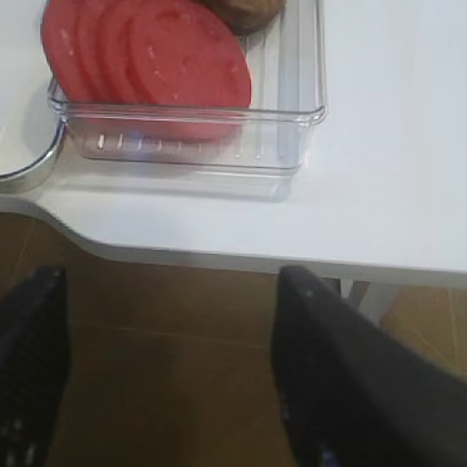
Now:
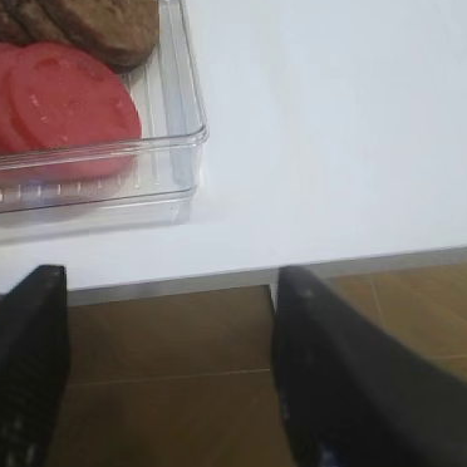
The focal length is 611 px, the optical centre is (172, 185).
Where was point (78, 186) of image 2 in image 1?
[178, 146]
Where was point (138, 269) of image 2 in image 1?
[226, 240]
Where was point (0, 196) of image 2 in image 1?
[101, 143]
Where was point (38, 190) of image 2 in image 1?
[139, 143]
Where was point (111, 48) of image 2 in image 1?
[234, 8]
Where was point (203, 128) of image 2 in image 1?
[321, 109]
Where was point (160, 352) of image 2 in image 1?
[217, 316]
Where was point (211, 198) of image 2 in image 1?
[313, 182]
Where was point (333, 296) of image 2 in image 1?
on the gripper
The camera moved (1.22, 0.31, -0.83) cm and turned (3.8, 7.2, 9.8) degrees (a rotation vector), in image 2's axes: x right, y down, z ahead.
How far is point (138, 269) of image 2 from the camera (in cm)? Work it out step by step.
Match in image 1: (226, 240)
Lens distortion: small
With the camera's turn undone = (226, 240) rotated by (-3.8, -7.2, -9.8) degrees = (162, 277)
Shift in x = 162 - 138 = 24 px
Pixels from centre = 162 - 172 = -10 px
Depth = (focal length * move right - pixels from centre * move ahead) / shift = (611 * 1.22 - (-10) * (-0.83)) / 24 = (745.42 - 8.3) / 24 = 737.12 / 24 = 30.7 cm
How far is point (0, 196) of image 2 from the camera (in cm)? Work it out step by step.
Match in image 1: (101, 143)
Lens distortion: small
With the camera's turn undone = (101, 143) rotated by (-3.8, -7.2, -9.8) degrees = (19, 203)
Shift in x = 19 - 0 = 19 px
Pixels from centre = 19 - 172 = -153 px
Depth = (focal length * move right - pixels from centre * move ahead) / shift = (611 * 1.22 - (-153) * (-0.83)) / 19 = (745.42 - 126.99) / 19 = 618.43 / 19 = 32.5 cm
